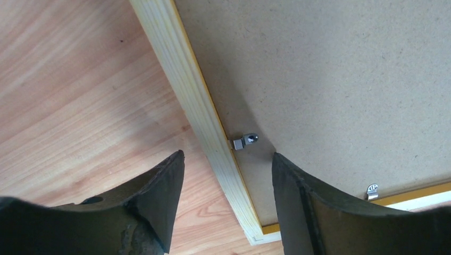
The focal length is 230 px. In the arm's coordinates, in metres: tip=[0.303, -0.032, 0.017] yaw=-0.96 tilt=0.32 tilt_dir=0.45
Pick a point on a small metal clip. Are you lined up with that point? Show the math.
Small metal clip: pixel (249, 138)
Where the gripper would land: (227, 156)
Gap right in the image ≈ 0.014 m
Gap up in the image ≈ 0.013 m
Image right, in the arm's axes = (cos(yaw), sin(yaw)) = (cos(-0.96), sin(-0.96)) = (0.574, -0.819)
Image up, in the arm's axes = (-sin(yaw), cos(yaw)) = (0.819, 0.574)
Move = gap right × image right + gap up × image up = 0.014 × (0.574, -0.819) + 0.013 × (0.819, 0.574) = (0.019, -0.004) m
New position = tip + move = (0.303, -0.032) + (0.019, -0.004) = (0.322, -0.036) m
Distance to move = √(0.019² + (-0.004)²) = 0.019 m
Lined up (within 0.02 m)? 0.019 < 0.02, so yes
